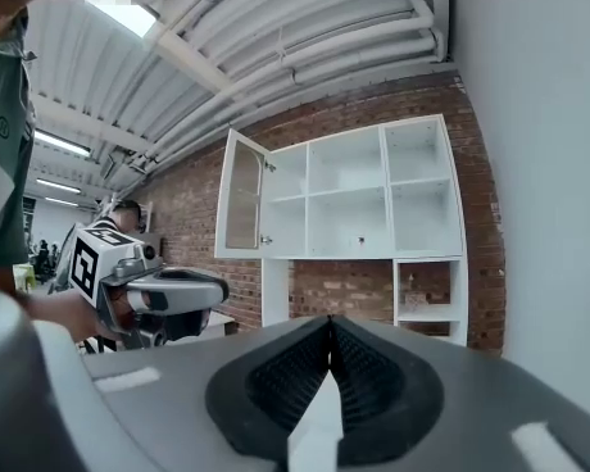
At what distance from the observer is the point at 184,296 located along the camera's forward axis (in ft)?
0.589

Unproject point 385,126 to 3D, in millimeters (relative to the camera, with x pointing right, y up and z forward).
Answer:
(429, 542, 803)

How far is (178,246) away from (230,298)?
112.6cm

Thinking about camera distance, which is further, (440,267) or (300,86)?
(300,86)

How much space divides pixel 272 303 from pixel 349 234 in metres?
0.617

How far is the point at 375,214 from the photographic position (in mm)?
1023

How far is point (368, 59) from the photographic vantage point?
92.4 cm

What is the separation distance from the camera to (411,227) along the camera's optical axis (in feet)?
3.011

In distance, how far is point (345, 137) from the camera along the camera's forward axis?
37.09 inches

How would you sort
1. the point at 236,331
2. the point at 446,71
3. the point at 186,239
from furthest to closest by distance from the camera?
the point at 186,239 → the point at 236,331 → the point at 446,71

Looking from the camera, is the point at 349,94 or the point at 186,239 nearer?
the point at 349,94

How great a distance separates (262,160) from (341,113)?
0.738 metres

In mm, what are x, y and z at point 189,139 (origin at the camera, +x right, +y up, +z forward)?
(-1254, 1084, 2029)

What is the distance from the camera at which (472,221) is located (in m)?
0.795

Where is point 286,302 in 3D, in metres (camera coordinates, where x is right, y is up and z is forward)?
(-0.062, -0.439, 1.283)

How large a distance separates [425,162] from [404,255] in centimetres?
59.6

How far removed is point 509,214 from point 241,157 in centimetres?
143.9

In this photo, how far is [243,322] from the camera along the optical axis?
1.621 m

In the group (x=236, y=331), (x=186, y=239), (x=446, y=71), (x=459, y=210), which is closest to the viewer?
(x=459, y=210)

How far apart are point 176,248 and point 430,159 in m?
2.763

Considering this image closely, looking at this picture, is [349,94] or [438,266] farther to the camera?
[349,94]

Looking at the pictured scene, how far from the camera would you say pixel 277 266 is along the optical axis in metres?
1.227

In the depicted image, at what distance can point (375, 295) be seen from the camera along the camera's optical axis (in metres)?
1.056
